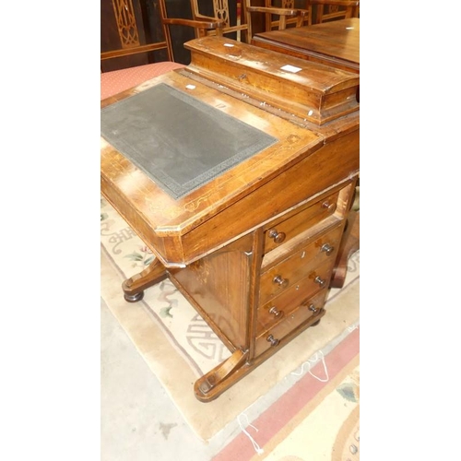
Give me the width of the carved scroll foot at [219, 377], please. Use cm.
6.9cm
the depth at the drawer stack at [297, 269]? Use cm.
137.9cm
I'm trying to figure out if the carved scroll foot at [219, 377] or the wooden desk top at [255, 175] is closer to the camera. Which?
the wooden desk top
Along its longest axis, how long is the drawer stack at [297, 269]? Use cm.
49.4cm
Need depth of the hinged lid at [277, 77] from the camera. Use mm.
1233mm
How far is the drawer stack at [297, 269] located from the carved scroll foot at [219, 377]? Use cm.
40.3cm
